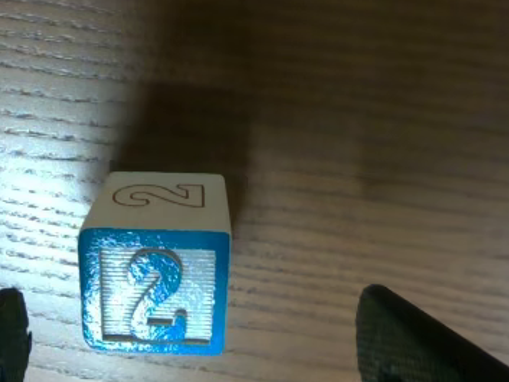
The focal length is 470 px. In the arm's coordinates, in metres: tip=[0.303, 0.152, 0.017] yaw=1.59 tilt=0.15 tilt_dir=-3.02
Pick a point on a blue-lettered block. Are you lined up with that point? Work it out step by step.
Blue-lettered block: pixel (156, 231)
Going straight down, the gripper lands at: (185, 324)
Gap right in the picture ≈ -0.006 m
Gap up in the picture ≈ 0.021 m
Picture right, in the arm's axes = (cos(yaw), sin(yaw)) = (cos(1.59), sin(1.59)) = (-0.019, 1.000)
Picture up, in the arm's axes = (-sin(yaw), cos(yaw)) = (-1.000, -0.019)
Move = gap right × picture right + gap up × picture up = -0.006 × (-0.019, 1.000) + 0.021 × (-1.000, -0.019) = (-0.021, -0.006) m
New position = tip + move = (0.303, 0.152) + (-0.021, -0.006) = (0.282, 0.146) m
Distance to move = √((-0.021)² + (-0.006)²) = 0.022 m
Lined up (within 0.02 m)? 0.022 ≥ 0.02, so no
